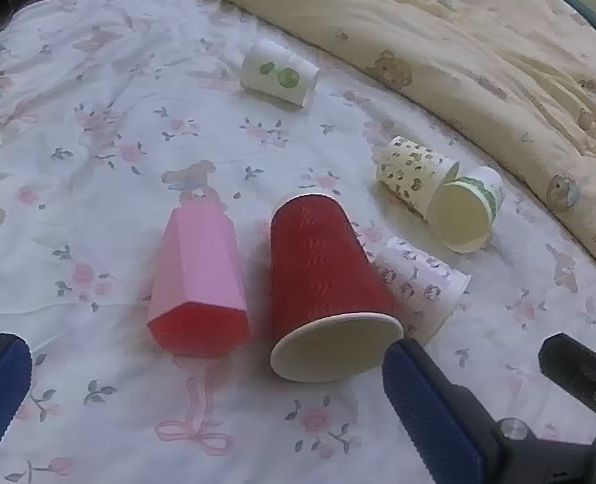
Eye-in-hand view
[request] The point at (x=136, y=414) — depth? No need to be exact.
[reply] 0.23 metres
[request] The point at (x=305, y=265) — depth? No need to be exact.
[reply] 0.26 metres
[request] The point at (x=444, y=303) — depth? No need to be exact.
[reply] 0.28 metres
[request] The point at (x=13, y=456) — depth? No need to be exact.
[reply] 0.18 metres
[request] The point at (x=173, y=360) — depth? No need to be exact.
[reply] 0.26 metres
